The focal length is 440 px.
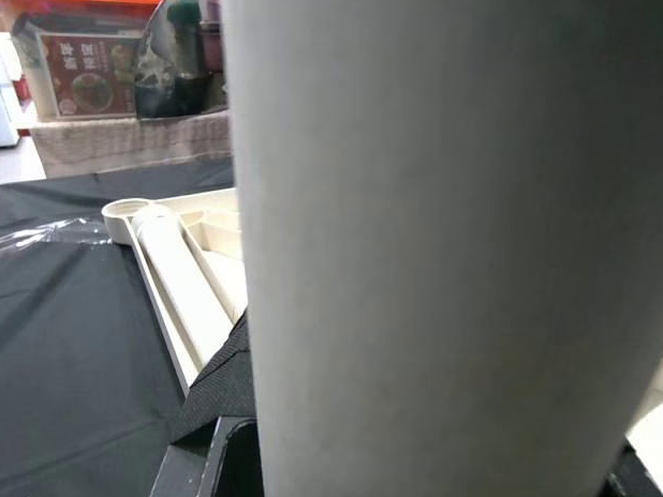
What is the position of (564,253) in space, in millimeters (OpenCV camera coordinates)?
(24, 0, 45)

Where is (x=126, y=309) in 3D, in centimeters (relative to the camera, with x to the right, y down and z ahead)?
(-18.9, 5.6, 39.8)

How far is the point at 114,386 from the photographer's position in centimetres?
31.8

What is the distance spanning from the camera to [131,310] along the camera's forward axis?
0.397 metres

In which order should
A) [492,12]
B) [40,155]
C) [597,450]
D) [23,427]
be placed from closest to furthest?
[492,12]
[597,450]
[23,427]
[40,155]

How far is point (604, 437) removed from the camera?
6.0 cm

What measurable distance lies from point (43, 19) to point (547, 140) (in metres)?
1.267

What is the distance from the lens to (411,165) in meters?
0.043

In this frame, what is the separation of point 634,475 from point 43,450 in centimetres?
31.9

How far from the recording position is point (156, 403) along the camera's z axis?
30.4 cm

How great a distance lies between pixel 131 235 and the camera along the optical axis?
447 millimetres

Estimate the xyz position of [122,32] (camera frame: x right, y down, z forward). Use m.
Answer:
(-0.510, -0.529, 1.053)

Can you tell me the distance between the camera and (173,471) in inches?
2.54

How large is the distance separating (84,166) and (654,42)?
127.4 cm

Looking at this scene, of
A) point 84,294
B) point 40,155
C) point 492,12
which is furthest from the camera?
point 40,155

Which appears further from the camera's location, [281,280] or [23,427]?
[23,427]

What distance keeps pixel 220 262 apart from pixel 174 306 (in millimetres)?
90

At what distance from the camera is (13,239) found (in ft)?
1.648

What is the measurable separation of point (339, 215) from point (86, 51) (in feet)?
4.087

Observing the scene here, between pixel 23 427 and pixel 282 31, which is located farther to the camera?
pixel 23 427

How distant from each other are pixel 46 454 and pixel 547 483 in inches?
12.12

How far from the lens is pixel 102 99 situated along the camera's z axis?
1.092 m

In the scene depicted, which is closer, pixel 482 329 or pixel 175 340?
pixel 482 329
